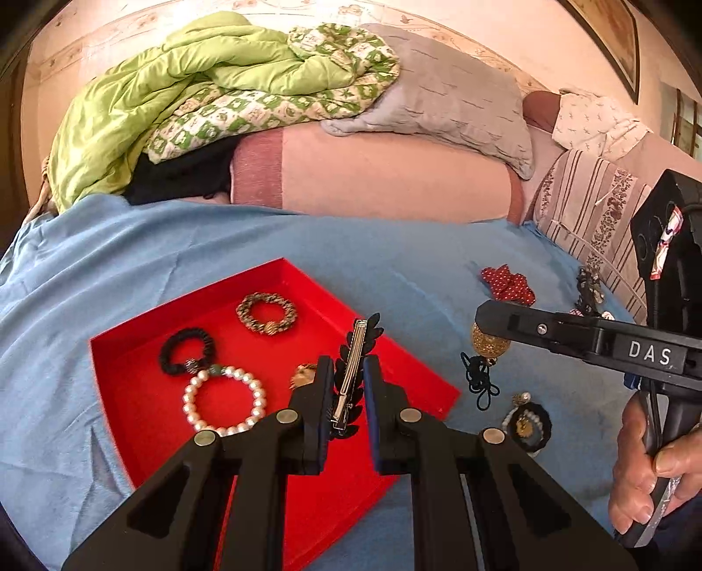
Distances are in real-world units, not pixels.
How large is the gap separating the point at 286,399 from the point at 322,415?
13.9cm

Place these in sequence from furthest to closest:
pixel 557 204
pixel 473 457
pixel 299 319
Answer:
pixel 557 204, pixel 299 319, pixel 473 457

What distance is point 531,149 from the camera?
2.033ft

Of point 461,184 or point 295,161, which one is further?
point 461,184

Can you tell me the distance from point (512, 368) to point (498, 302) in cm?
20.2

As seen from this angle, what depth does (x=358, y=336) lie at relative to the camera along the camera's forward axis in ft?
0.440

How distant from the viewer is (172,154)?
1.308ft

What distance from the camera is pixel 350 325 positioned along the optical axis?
0.264m

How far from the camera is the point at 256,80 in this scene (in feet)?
1.254

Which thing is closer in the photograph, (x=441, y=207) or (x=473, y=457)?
(x=473, y=457)

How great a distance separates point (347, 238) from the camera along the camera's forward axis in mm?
446

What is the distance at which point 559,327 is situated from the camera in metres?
0.099

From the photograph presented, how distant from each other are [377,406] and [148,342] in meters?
0.241

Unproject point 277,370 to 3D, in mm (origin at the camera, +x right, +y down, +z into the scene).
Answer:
(-63, 69, 227)

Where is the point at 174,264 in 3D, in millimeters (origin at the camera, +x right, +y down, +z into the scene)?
(-233, -39, 305)

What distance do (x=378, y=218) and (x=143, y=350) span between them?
50.7 cm

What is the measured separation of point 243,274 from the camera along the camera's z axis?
10.75 inches
